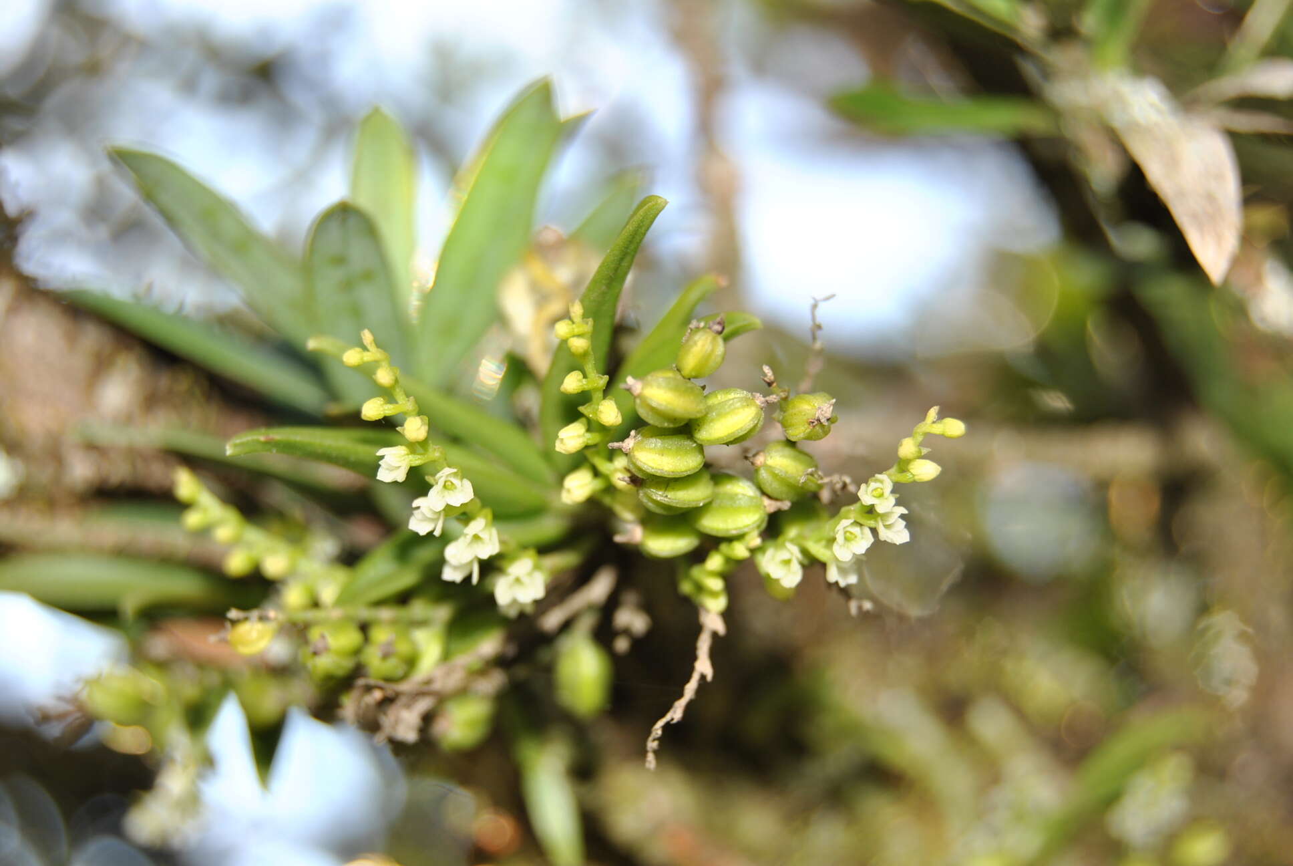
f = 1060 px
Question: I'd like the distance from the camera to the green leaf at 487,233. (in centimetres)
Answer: 9.2 cm.

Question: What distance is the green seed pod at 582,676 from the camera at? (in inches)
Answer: About 3.5 in.

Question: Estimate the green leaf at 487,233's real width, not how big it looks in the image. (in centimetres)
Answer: The green leaf at 487,233: about 0.7 cm.

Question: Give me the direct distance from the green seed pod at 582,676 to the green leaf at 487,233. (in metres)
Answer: Looks like 0.039 m.

